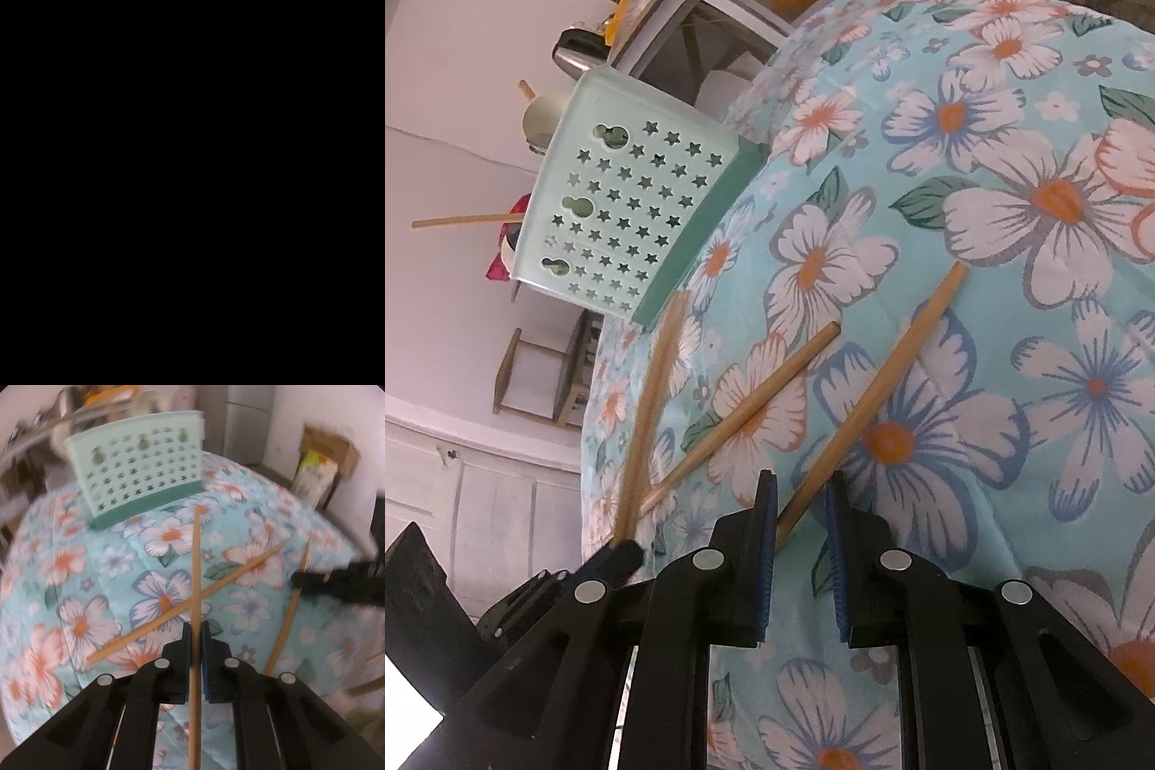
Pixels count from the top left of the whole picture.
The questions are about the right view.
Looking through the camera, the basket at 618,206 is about 24.0 centimetres away.
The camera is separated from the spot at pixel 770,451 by 13.9 centimetres.
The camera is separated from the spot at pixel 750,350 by 17.0 centimetres.
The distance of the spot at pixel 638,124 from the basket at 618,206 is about 6.2 centimetres.
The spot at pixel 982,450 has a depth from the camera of 8.1 centimetres.
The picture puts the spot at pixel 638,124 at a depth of 19.6 centimetres.
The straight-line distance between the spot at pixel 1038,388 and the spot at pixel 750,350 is 11.9 centimetres.
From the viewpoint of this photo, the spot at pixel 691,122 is 20.3 centimetres away.
